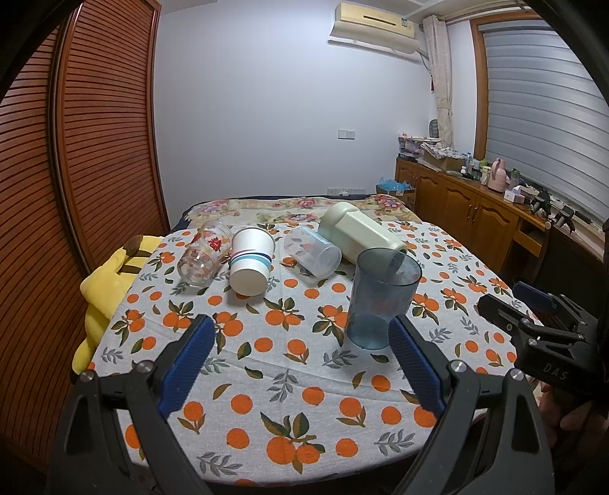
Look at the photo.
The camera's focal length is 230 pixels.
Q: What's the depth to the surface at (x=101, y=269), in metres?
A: 0.426 m.
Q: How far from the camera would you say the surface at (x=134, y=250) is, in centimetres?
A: Depth: 54.0 cm.
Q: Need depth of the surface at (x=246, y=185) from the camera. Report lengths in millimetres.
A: Around 2191 mm.
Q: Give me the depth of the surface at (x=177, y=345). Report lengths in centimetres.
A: That's 8.1 cm.
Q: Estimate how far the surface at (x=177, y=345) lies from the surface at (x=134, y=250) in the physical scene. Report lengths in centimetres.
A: I'd say 63.0 cm.
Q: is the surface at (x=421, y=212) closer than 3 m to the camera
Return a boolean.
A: True
